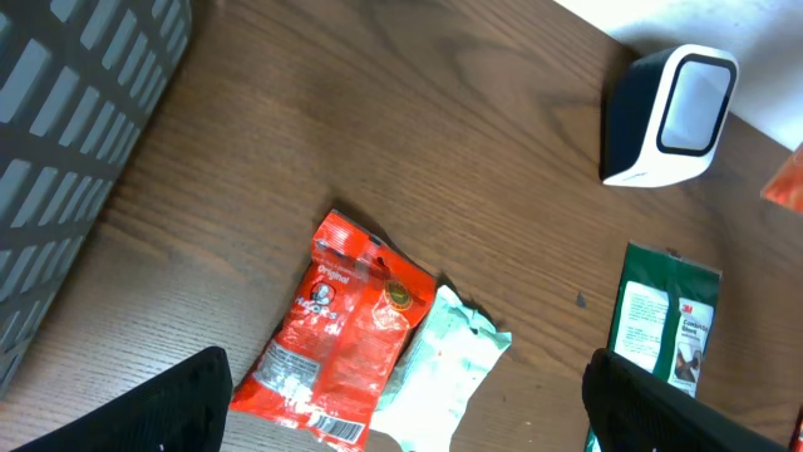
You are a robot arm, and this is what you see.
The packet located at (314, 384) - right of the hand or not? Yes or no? No.
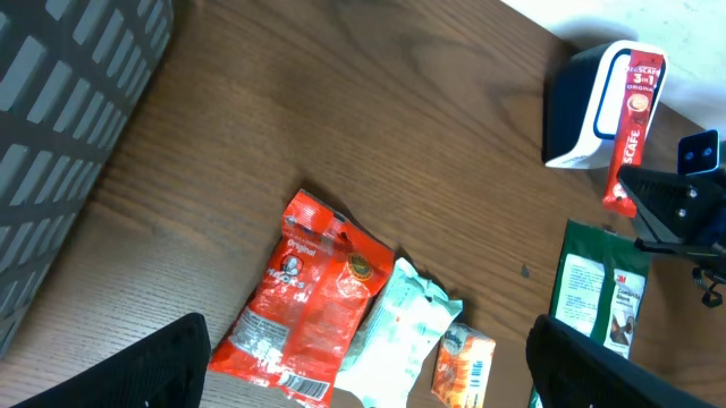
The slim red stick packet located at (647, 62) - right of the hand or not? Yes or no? Yes.
